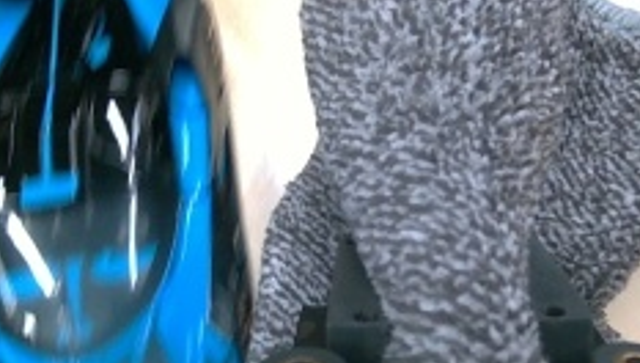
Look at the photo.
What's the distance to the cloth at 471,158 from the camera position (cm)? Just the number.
7.5
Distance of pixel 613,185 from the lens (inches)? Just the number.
3.8
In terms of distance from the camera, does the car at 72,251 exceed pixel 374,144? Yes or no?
Yes
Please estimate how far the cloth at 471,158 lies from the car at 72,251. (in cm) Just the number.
9.0
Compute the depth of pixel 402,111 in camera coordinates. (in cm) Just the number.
7.8
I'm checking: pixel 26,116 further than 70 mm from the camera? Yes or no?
Yes
